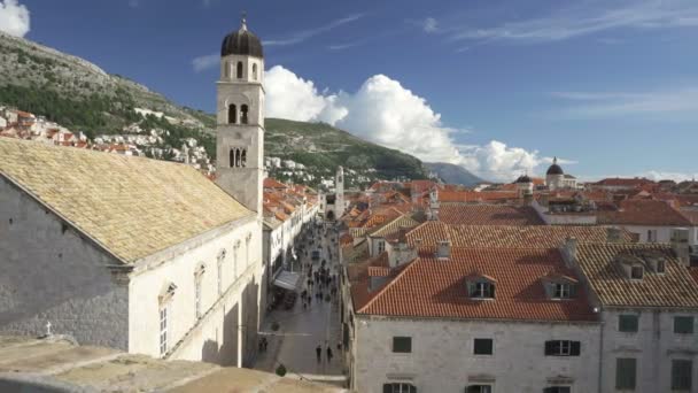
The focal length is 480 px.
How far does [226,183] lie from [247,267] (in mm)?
6845

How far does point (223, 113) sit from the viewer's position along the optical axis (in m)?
36.0

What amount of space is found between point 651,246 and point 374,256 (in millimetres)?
16852

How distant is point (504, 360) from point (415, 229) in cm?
1163

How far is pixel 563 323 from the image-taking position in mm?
21562

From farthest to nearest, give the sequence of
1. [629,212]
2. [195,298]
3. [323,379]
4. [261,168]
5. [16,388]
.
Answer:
[629,212], [261,168], [323,379], [195,298], [16,388]

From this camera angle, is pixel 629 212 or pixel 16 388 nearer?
pixel 16 388

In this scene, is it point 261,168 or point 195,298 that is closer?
point 195,298

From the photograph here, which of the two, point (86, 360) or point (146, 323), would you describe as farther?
point (146, 323)

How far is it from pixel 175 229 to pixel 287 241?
4819cm

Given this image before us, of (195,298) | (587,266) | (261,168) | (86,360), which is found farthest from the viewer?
(261,168)

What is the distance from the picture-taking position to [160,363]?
424 cm

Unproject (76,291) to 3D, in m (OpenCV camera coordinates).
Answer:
(-7.47, 2.60, 13.28)

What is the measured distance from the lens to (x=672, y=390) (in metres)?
21.6

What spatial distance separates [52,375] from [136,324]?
35.8 feet

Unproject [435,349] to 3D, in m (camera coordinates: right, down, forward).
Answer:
(3.87, 6.84, 21.62)

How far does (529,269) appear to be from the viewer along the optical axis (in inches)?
975

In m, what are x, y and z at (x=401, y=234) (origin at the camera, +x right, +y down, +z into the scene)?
(3.58, 2.64, 33.22)

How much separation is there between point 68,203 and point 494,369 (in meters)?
18.0

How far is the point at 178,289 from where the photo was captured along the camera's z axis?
57.6 ft

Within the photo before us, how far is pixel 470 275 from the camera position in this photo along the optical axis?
2333 cm

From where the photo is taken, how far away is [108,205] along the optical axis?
52.9 feet

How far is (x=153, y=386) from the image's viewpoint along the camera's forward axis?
3.62 metres
